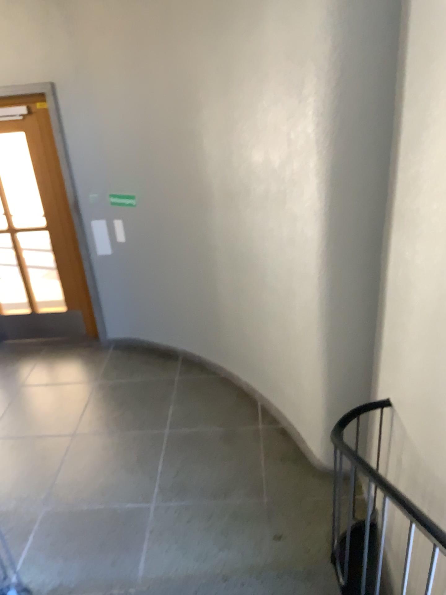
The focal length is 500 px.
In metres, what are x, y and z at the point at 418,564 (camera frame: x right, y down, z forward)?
(0.84, 1.17, 2.12)

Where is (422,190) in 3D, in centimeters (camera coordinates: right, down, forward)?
(81, -41, 201)

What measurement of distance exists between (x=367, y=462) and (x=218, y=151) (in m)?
2.26

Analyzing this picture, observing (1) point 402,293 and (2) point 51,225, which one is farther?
(2) point 51,225

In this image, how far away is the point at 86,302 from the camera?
4.95 meters

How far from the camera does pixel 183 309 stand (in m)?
4.51

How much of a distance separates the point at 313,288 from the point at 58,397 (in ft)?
8.33

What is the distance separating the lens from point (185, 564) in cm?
282

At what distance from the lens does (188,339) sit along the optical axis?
465 centimetres

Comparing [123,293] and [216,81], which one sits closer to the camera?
[216,81]

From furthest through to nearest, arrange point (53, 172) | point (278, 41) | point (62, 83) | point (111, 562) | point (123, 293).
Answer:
point (123, 293) > point (53, 172) > point (62, 83) > point (111, 562) > point (278, 41)

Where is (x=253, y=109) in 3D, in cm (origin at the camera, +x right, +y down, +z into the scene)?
(19, -111, 305)

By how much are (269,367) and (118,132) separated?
2.25m

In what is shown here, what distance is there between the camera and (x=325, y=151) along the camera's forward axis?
2504 mm

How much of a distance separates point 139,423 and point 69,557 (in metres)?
1.16

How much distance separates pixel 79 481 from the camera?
11.3ft

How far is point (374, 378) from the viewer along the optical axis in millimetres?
2938

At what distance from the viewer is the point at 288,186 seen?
2.93m

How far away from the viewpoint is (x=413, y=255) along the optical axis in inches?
84.8

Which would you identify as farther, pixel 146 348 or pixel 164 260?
pixel 146 348

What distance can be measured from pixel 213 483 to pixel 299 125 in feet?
7.61

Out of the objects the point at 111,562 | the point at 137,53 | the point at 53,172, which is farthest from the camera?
the point at 53,172

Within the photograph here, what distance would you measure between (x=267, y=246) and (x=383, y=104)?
130 cm
